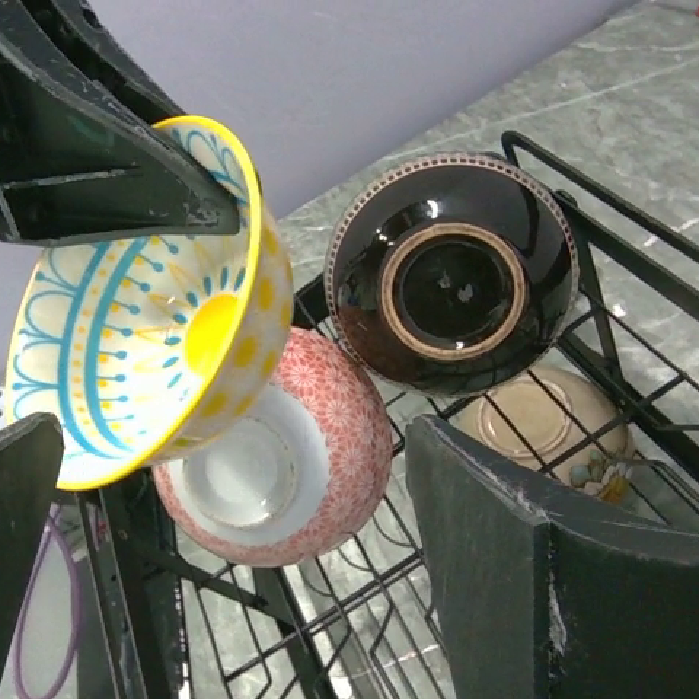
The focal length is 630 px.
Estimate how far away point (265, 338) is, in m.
0.17
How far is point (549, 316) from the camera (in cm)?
25.4
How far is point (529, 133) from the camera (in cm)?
63.8
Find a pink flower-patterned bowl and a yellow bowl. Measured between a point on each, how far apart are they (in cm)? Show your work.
Pink flower-patterned bowl: at (274, 494), depth ~ 25.1 cm
Yellow bowl: at (153, 319), depth ~ 24.6 cm
Gap in the image plane ~ 8.4 cm
Depth gap = 25.1 - 24.6 = 0.5 cm
Total distance = sqrt(gap in the image plane**2 + depth gap**2) = sqrt(8.4**2 + 0.5**2) = 8.4 cm
